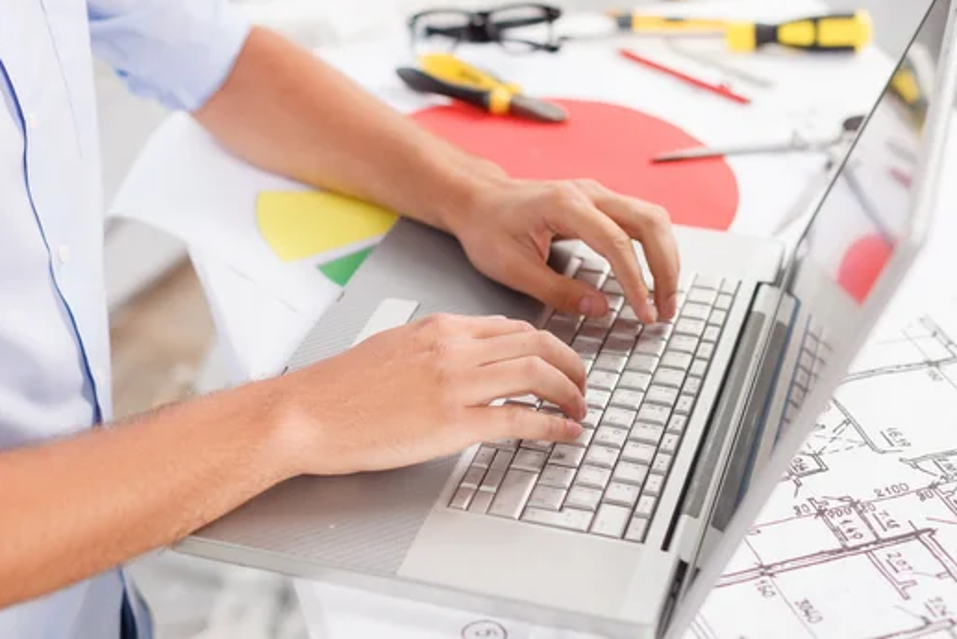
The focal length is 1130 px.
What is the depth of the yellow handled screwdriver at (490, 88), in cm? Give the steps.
Edges: (397, 69), (567, 119)
True size across the line of sight ≈ 16.6 cm
Size in pixels = √((567 − 397)² + (119 − 69)²) = 177 px
Depth = focal length × true size / size in pixels = 1130 × 16.6 / 177 = 106.0 cm
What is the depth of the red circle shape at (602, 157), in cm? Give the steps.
Edges: (412, 114), (738, 208)
True size across the line of sight ≈ 29.4 cm
Size in pixels = √((738 − 412)² + (208 − 114)²) = 339 px
Depth = focal length × true size / size in pixels = 1130 × 29.4 / 339 = 98.0 cm
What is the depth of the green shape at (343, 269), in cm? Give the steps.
Edges: (318, 267), (374, 246)
True size across the line of sight ≈ 4.4 cm
Size in pixels = √((374 − 318)² + (267 − 246)²) = 60 px
Depth = focal length × true size / size in pixels = 1130 × 4.4 / 60 = 82.9 cm
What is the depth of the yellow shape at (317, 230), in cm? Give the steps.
Edges: (255, 218), (396, 218)
True size across the line of sight ≈ 11.1 cm
Size in pixels = 396 − 255 = 141 px
Depth = focal length × true size / size in pixels = 1130 × 11.1 / 141 = 89.0 cm
